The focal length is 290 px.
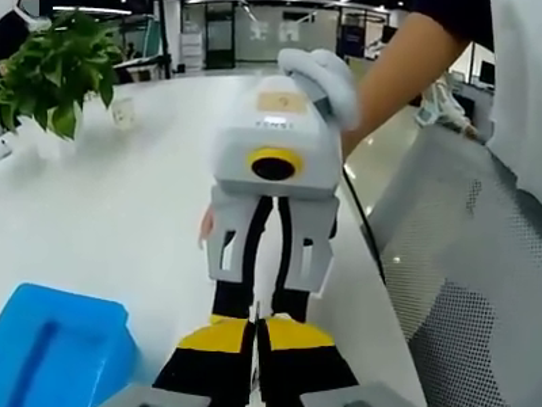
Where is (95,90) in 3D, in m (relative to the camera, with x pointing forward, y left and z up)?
(0.490, 0.370, 0.239)

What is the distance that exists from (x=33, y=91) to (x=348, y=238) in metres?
0.618

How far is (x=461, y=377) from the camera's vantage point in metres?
0.174

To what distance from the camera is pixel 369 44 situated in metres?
5.235

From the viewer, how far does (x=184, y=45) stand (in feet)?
17.056

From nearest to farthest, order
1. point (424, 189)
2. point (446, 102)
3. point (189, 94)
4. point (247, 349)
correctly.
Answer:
point (247, 349) → point (424, 189) → point (189, 94) → point (446, 102)

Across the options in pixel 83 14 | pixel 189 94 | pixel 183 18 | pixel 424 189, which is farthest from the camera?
pixel 183 18

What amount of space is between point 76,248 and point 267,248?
0.244m

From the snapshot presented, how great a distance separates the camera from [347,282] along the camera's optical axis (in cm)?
28.6

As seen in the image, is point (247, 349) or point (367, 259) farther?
point (367, 259)

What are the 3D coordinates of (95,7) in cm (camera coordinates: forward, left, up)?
(356.6, 314.8, 357.0)

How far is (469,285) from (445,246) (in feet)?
0.179

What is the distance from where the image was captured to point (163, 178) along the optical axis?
471 mm

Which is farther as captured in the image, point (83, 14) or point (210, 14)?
point (210, 14)

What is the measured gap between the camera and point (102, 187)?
1.426ft

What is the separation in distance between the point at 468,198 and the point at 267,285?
232 millimetres

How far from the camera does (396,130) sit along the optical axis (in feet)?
11.211

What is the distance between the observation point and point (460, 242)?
25.7cm

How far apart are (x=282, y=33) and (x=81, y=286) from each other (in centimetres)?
617.6

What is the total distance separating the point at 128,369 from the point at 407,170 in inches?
14.25

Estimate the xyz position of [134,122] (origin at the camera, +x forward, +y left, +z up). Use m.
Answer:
(0.761, 0.405, 0.240)

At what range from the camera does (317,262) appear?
176 mm

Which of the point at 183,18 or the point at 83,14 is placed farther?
the point at 183,18
